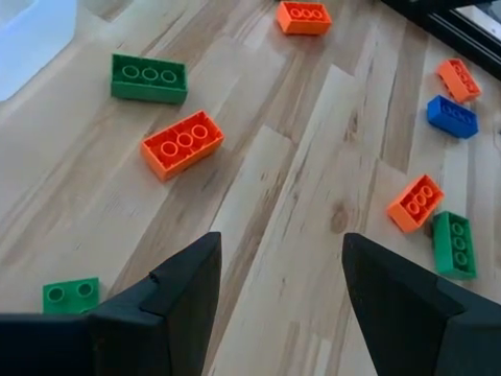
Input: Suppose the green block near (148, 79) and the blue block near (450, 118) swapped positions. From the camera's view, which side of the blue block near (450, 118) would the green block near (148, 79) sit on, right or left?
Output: Right
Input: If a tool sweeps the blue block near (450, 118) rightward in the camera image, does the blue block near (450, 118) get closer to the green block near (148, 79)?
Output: No
